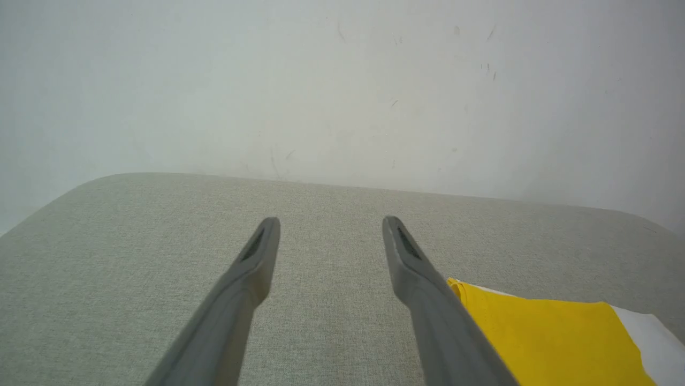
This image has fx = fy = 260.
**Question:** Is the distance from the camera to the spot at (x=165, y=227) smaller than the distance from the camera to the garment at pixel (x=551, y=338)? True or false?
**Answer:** False.

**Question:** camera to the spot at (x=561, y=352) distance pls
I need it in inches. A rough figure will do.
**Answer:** About 8 inches.

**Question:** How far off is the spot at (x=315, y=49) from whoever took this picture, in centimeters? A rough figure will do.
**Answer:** About 47 centimeters.

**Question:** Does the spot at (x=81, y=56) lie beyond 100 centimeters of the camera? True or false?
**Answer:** False.

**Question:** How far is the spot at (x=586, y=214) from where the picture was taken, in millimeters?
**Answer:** About 397 millimeters.

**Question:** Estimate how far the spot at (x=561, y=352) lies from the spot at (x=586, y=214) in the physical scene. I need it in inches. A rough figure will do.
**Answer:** About 12 inches.

